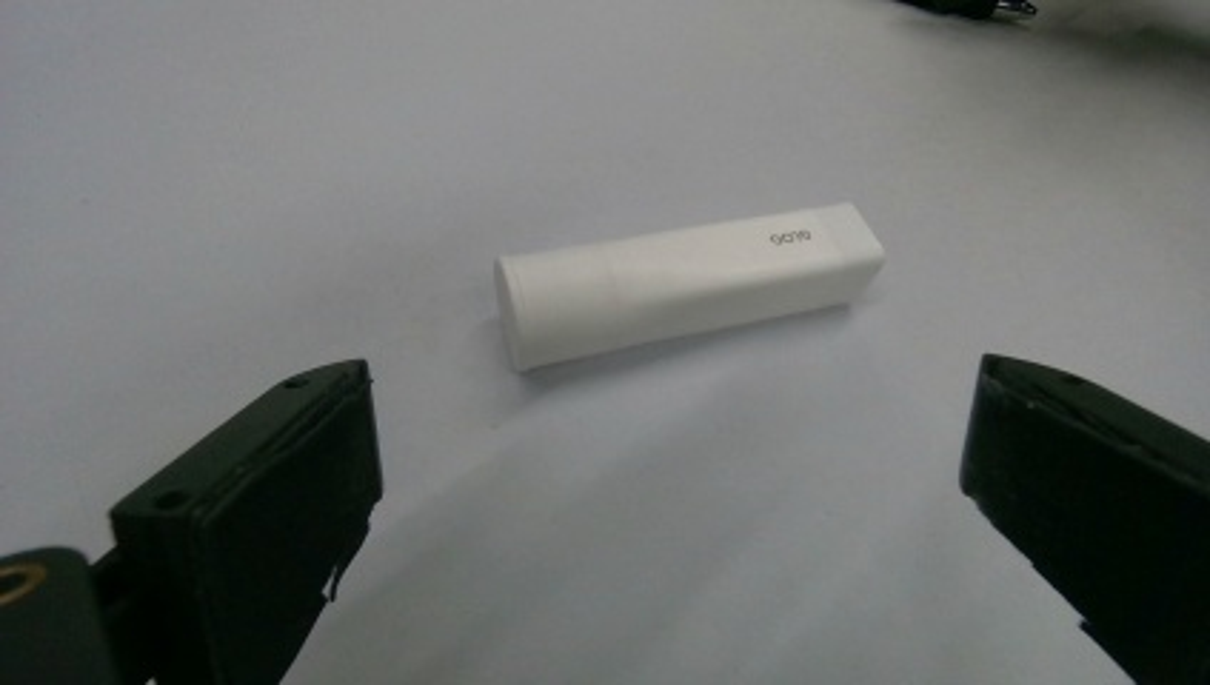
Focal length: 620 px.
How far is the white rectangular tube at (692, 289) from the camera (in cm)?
13.8
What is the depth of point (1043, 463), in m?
0.07
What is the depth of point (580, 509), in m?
0.13
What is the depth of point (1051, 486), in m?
0.07
